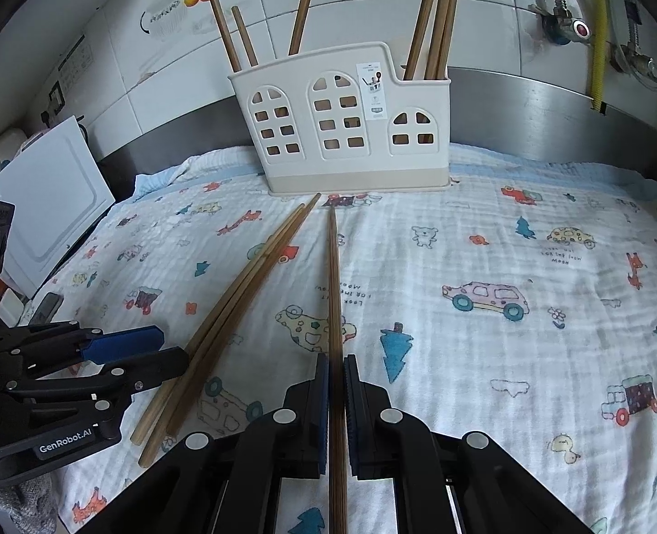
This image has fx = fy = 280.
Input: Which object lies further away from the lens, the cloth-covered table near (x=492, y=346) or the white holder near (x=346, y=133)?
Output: The white holder lies farther out.
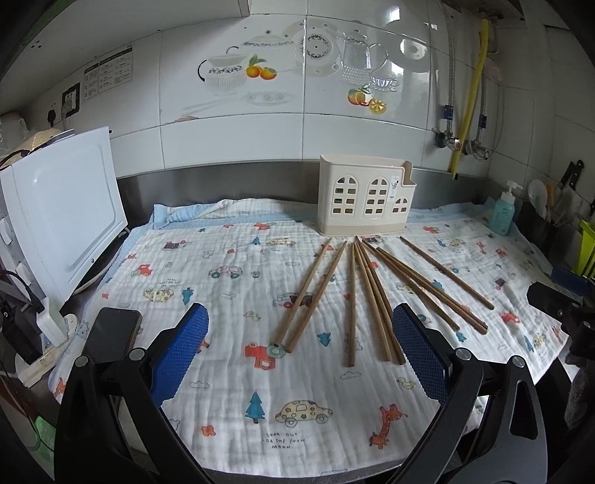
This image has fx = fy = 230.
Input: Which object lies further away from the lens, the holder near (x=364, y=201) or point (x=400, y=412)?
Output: The holder near (x=364, y=201) lies farther out.
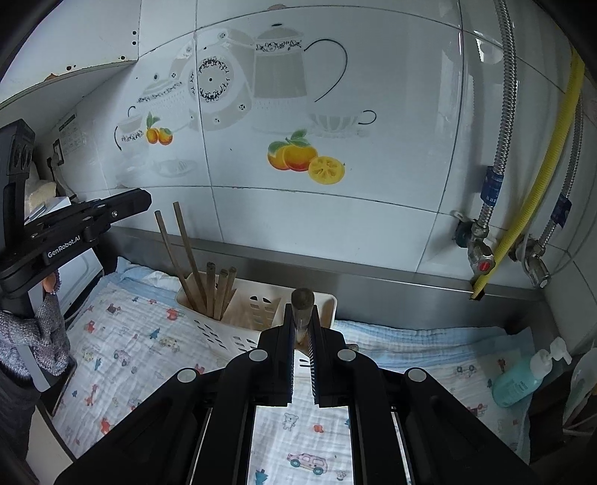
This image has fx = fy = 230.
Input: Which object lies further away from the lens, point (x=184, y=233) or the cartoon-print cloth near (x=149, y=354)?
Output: The cartoon-print cloth near (x=149, y=354) lies farther out.
